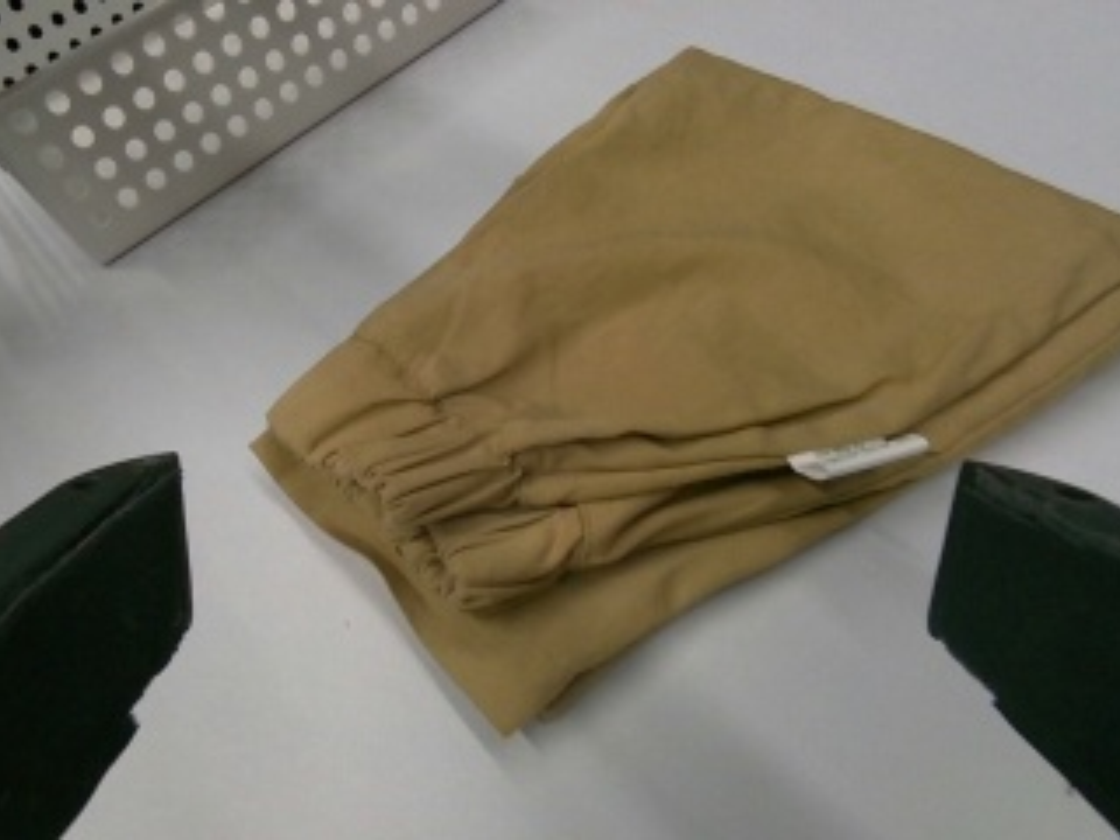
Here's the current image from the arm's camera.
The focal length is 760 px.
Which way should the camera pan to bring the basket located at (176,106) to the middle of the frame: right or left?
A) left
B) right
A
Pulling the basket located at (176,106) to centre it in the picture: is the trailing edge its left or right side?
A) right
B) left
B
